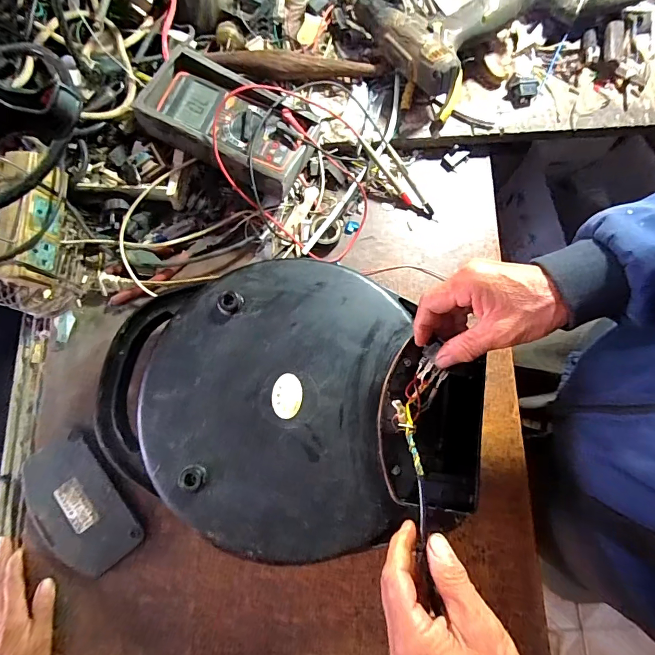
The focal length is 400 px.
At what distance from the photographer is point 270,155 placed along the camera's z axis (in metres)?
0.503

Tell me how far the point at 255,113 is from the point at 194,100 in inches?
3.19

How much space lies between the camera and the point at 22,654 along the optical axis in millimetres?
420

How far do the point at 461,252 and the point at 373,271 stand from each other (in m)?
0.124

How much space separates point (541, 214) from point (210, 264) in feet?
3.527

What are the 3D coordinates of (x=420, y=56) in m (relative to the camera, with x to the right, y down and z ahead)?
(0.114, -0.334, 0.496)

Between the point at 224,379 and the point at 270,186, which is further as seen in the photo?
the point at 270,186

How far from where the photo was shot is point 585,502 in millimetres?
386

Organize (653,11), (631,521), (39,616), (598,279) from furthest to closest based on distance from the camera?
(653,11), (39,616), (631,521), (598,279)

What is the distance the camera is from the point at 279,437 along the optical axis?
15.78 inches

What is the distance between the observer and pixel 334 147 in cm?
56.2

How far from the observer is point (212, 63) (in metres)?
0.507

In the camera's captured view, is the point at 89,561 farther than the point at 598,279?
Yes

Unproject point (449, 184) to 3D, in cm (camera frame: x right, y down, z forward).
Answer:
(17.5, -20.5, 57.9)

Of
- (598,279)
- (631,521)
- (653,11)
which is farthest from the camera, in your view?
(653,11)

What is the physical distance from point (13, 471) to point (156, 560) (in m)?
0.217

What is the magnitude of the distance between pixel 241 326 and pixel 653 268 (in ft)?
1.167

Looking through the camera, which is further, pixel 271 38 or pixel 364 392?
pixel 271 38

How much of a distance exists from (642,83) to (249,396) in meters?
0.679

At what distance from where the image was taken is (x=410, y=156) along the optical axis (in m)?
0.576

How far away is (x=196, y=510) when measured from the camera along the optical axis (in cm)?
39.2

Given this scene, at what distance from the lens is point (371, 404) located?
1.348 ft

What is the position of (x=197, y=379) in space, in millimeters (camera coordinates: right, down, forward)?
(-135, 54, 418)
